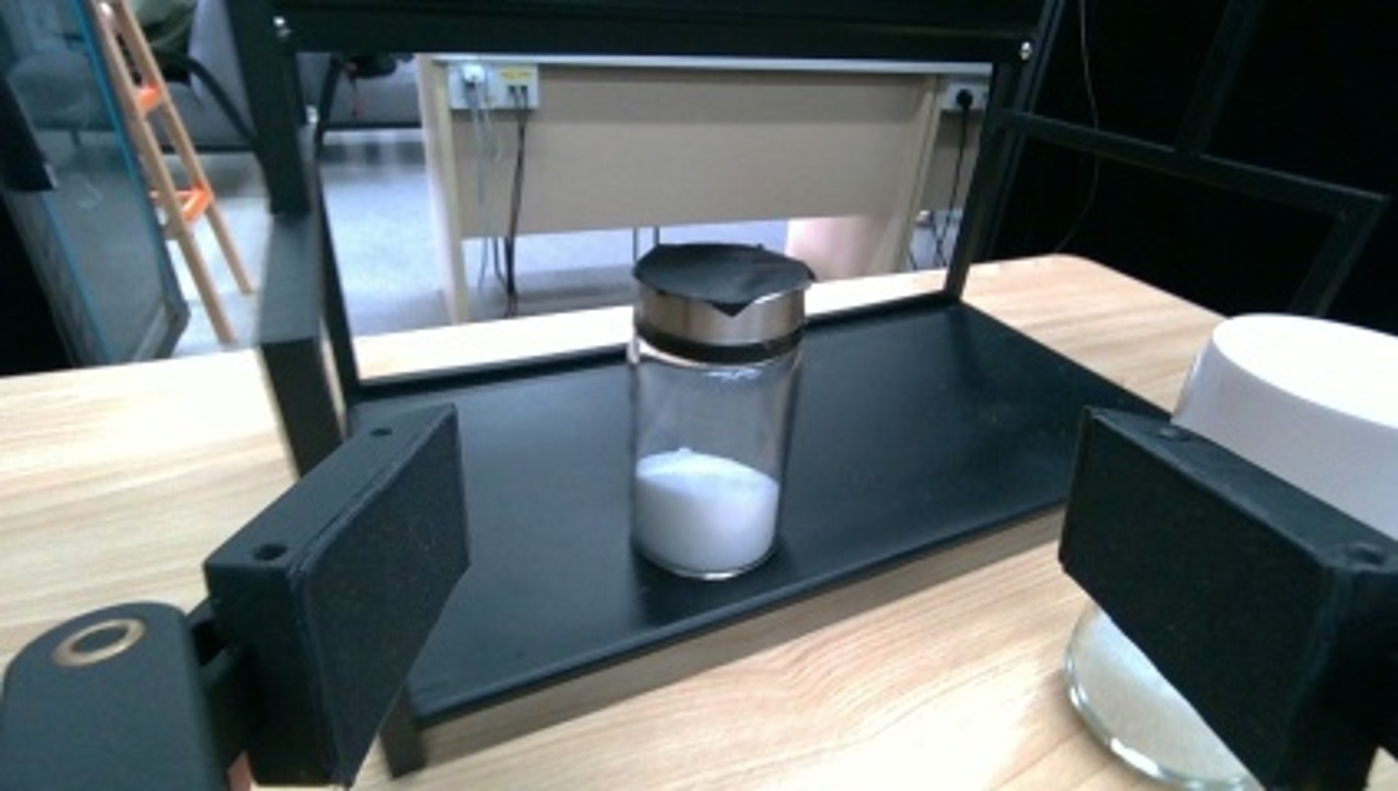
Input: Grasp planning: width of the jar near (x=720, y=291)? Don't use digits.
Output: five centimetres
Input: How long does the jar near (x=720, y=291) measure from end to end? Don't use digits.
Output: twelve centimetres
